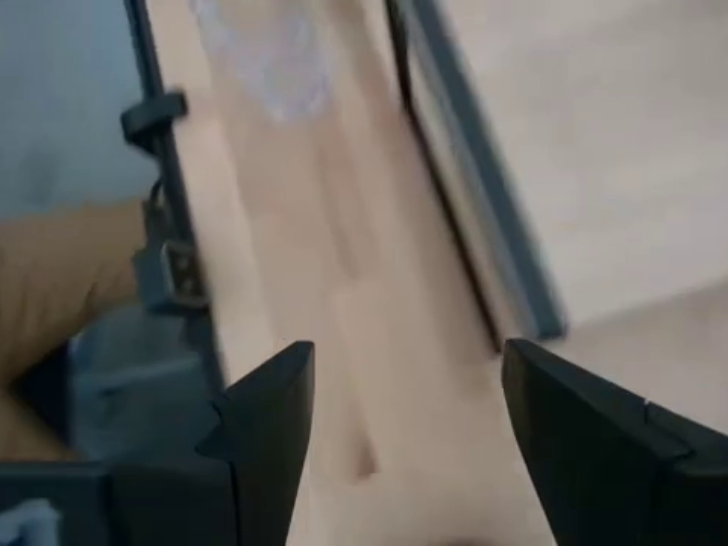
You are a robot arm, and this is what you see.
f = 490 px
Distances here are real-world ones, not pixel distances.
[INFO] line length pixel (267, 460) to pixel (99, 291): 71 cm.
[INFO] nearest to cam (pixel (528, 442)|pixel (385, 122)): Pixel (528, 442).
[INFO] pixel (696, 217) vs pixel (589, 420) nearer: Pixel (589, 420).
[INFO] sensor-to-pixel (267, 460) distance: 7 cm.
